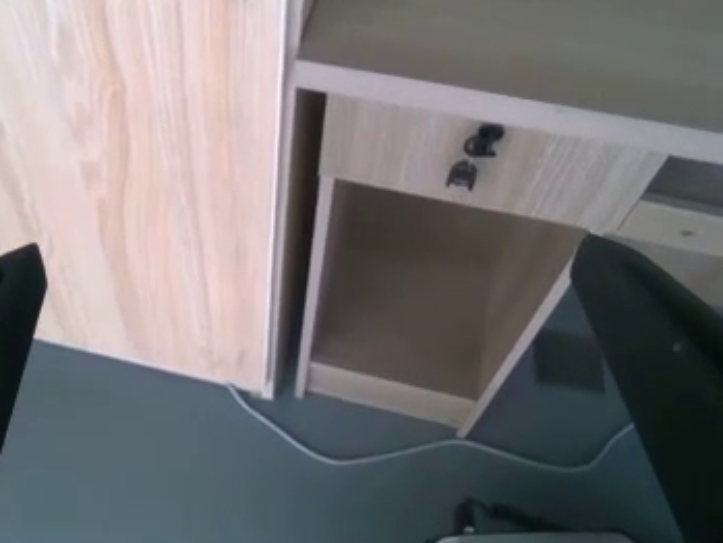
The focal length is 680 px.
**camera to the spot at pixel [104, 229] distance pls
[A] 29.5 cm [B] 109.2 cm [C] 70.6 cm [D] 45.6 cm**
[C] 70.6 cm

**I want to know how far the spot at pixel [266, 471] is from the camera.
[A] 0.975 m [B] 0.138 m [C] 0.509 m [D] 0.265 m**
[A] 0.975 m

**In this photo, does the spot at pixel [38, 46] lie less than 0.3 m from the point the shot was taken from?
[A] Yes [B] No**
[B] No

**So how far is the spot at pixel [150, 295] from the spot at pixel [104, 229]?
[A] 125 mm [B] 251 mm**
[A] 125 mm

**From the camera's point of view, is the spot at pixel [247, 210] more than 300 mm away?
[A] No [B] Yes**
[B] Yes

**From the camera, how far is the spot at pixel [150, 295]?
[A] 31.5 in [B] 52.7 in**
[A] 31.5 in

